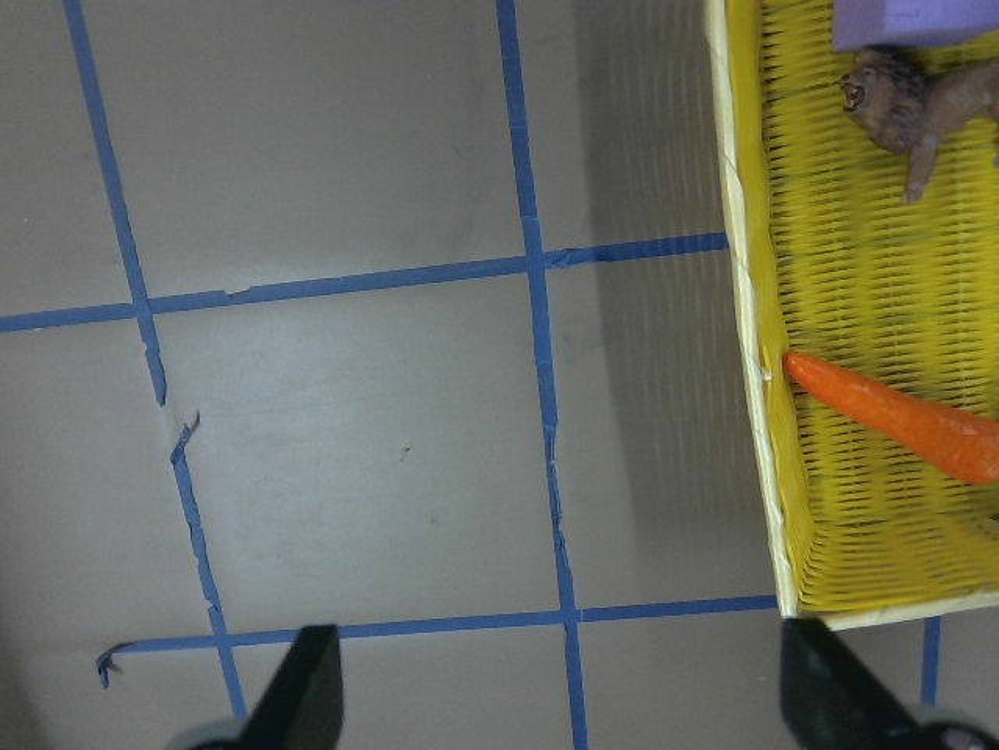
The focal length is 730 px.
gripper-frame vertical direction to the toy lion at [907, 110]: Up.
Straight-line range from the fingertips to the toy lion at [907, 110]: 33.1 cm.
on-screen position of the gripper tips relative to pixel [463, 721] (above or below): Above.
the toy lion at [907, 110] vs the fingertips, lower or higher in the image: Higher.
